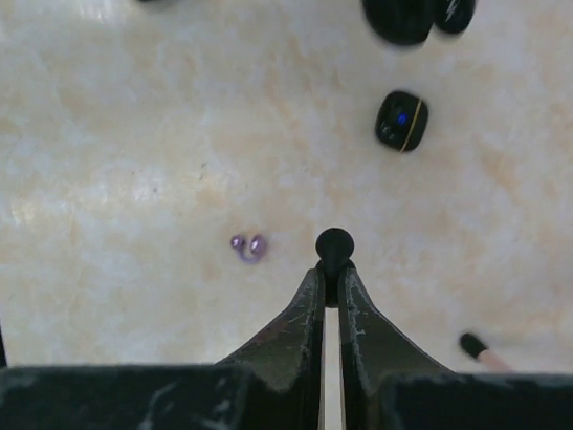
What depth does the camera see the point at (493, 199) at?
A. 0.667 metres
B. 0.420 metres
Answer: B.
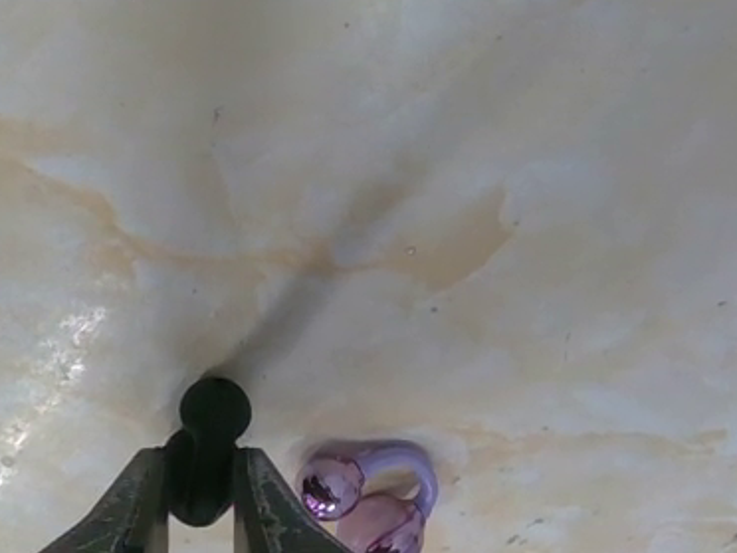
What depth does the camera see the point at (92, 18) at?
A. 0.107 metres
B. 0.199 metres
C. 0.057 metres
Answer: A.
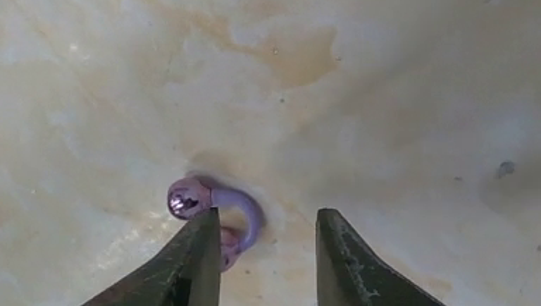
What depth does the camera see the point at (293, 89) at?
A. 0.157 metres
B. 0.086 metres
C. 0.047 metres
D. 0.026 metres
Answer: A.
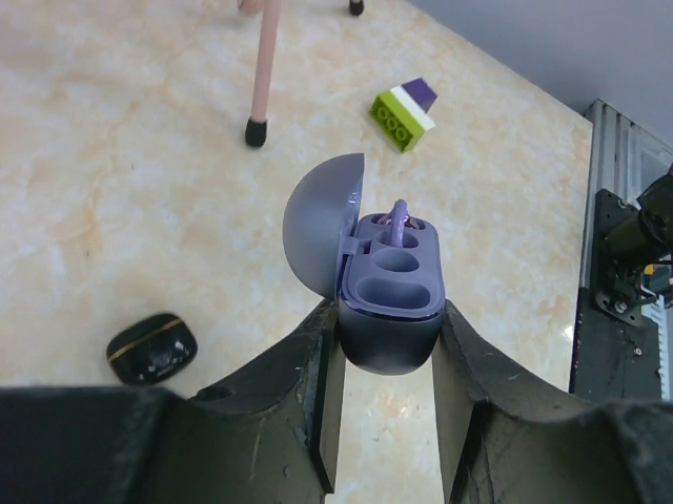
What depth does the camera see the point at (108, 67) at?
A. 0.282 metres
B. 0.442 metres
Answer: B.
